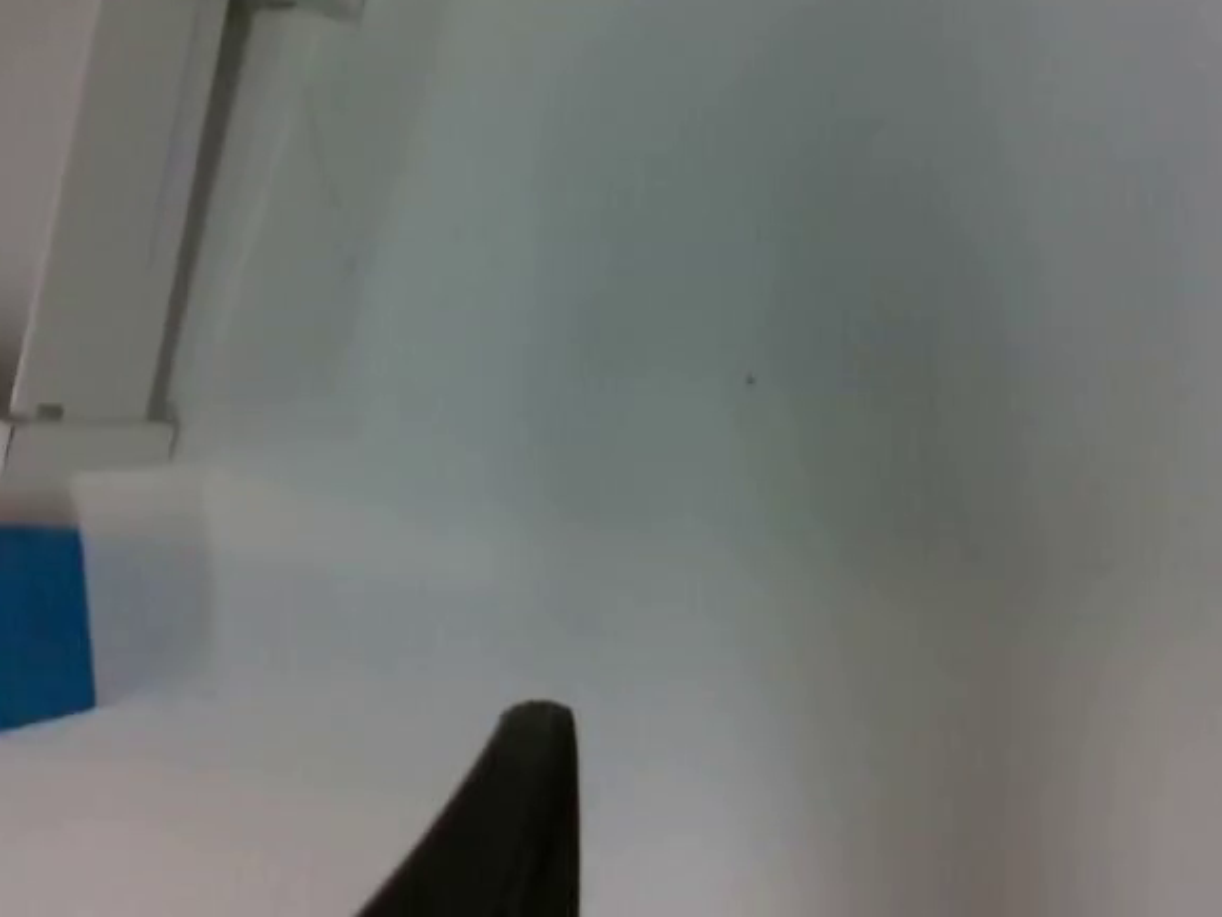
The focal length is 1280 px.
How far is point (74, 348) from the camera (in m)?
0.296
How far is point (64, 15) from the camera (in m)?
0.366
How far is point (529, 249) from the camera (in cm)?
34.5
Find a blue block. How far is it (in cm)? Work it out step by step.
Pixel: (28, 673)
Edges: (27, 528), (27, 724)
Span in pixels = 724 − 528 = 196 px
Physical span ≈ 4.8 cm
Depth = focal length × physical span ÷ span in pixels = 1280 × 4.8 ÷ 196 = 31.3 cm
